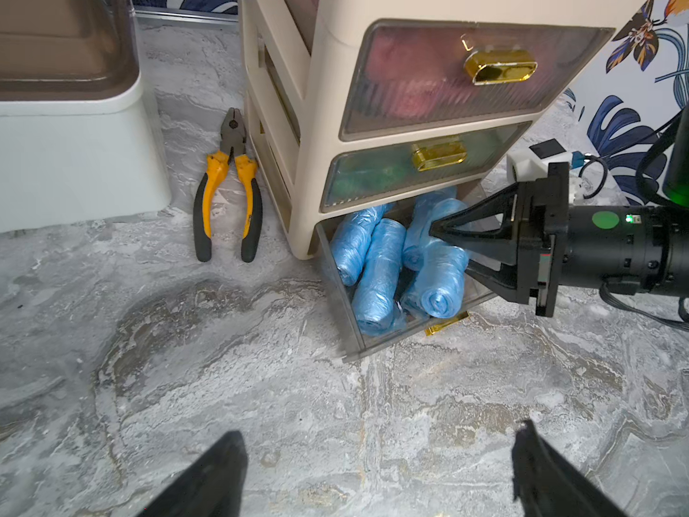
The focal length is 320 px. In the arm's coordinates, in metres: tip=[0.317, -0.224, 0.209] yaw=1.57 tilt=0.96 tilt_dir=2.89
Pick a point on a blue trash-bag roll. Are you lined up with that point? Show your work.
Blue trash-bag roll: at (349, 244)
Where the gripper would land if lowered vertically: (303, 441)
Gap right in the picture ≈ 0.020 m
Gap up in the picture ≈ 0.152 m
Picture right, in the arm's axes = (cos(yaw), sin(yaw)) = (cos(1.57), sin(1.57)) = (0.001, 1.000)
Picture up, in the arm's axes = (-sin(yaw), cos(yaw)) = (-1.000, 0.001)
Move = gap right * picture right + gap up * picture up = 0.020 * (0.001, 1.000) + 0.152 * (-1.000, 0.001) = (-0.152, 0.020) m
Goal = tip + move = (0.317, -0.224) + (-0.152, 0.020) = (0.165, -0.204) m
Length of the move = sqrt((-0.152)^2 + 0.020^2) = 0.153 m
Lined up (within 0.02 m)? 0.153 >= 0.02, so no
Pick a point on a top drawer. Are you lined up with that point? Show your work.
Top drawer: at (438, 74)
Where the gripper would land if lowered vertically: (303, 441)
Gap right in the picture ≈ 0.030 m
Gap up in the picture ≈ 0.169 m
Picture right, in the arm's axes = (cos(yaw), sin(yaw)) = (cos(1.57), sin(1.57)) = (0.001, 1.000)
Picture up, in the arm's axes = (-sin(yaw), cos(yaw)) = (-1.000, 0.001)
Move = gap right * picture right + gap up * picture up = 0.030 * (0.001, 1.000) + 0.169 * (-1.000, 0.001) = (-0.169, 0.030) m
Goal = tip + move = (0.317, -0.224) + (-0.169, 0.030) = (0.148, -0.194) m
Length of the move = sqrt((-0.169)^2 + 0.030^2) = 0.172 m
Lined up (within 0.02 m)? 0.172 >= 0.02, so no
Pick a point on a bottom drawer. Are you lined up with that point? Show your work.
Bottom drawer: at (359, 345)
Where the gripper would land if lowered vertically: (303, 441)
Gap right in the picture ≈ 0.031 m
Gap up in the picture ≈ 0.065 m
Picture right, in the arm's axes = (cos(yaw), sin(yaw)) = (cos(1.57), sin(1.57)) = (0.001, 1.000)
Picture up, in the arm's axes = (-sin(yaw), cos(yaw)) = (-1.000, 0.001)
Move = gap right * picture right + gap up * picture up = 0.031 * (0.001, 1.000) + 0.065 * (-1.000, 0.001) = (-0.065, 0.031) m
Goal = tip + move = (0.317, -0.224) + (-0.065, 0.031) = (0.252, -0.193) m
Length of the move = sqrt((-0.065)^2 + 0.031^2) = 0.072 m
Lined up (within 0.02 m)? 0.072 >= 0.02, so no
